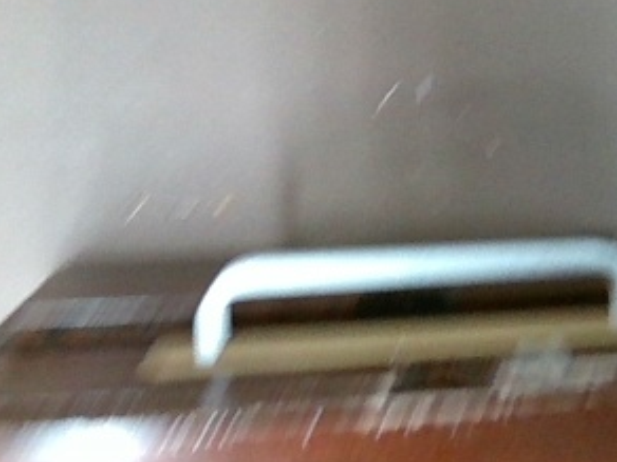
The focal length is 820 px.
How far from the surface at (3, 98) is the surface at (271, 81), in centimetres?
It's about 13.7 cm.
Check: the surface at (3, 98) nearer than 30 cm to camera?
Nope
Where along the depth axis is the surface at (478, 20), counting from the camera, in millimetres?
Approximately 438 mm.
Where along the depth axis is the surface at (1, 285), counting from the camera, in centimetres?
About 44.5 cm.
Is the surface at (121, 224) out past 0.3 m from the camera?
Yep
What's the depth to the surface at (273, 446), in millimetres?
That's 249 mm.
